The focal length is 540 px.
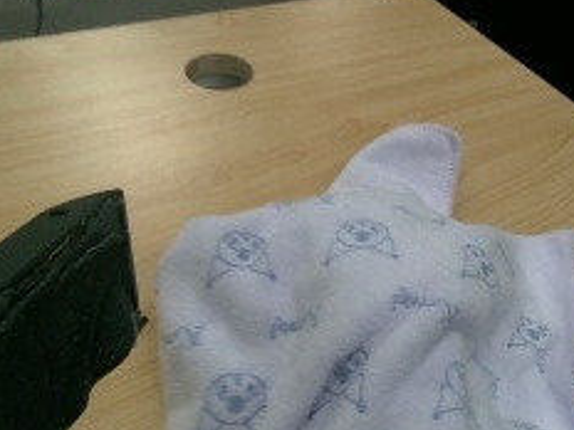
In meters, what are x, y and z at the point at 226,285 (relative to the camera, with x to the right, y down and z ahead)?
(-0.023, 0.028, 0.218)

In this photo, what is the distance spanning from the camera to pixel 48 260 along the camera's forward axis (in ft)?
0.23

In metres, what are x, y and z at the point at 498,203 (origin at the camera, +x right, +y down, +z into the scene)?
(0.134, -0.007, 0.328)

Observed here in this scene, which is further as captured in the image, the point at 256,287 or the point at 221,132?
the point at 221,132

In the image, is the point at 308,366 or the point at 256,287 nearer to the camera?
the point at 308,366

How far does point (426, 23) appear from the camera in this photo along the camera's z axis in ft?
1.61

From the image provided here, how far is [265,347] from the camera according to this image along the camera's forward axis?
208mm

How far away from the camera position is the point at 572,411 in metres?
0.21

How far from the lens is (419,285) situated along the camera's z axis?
192 millimetres

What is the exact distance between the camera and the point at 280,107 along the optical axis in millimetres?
379

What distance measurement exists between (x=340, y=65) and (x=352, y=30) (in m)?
0.06

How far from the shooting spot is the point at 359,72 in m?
0.42

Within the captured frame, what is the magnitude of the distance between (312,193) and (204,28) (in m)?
0.20

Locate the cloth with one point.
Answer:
[377, 359]

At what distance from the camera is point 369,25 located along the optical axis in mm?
476

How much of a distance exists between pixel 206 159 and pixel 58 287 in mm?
268

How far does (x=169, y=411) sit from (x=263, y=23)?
0.35 meters

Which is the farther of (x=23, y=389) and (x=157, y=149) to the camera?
(x=157, y=149)
